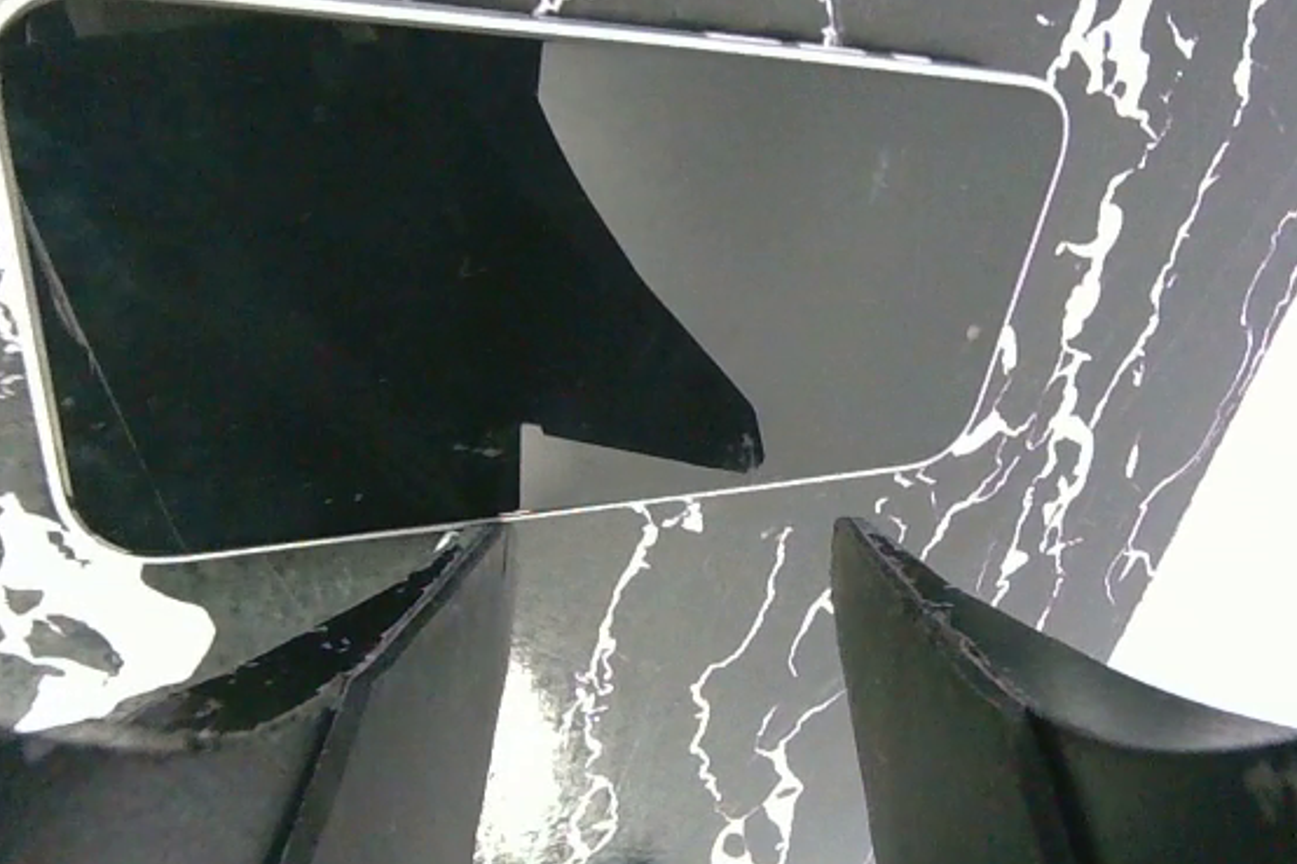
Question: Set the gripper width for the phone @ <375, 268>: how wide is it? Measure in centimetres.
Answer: roughly 7.2 centimetres

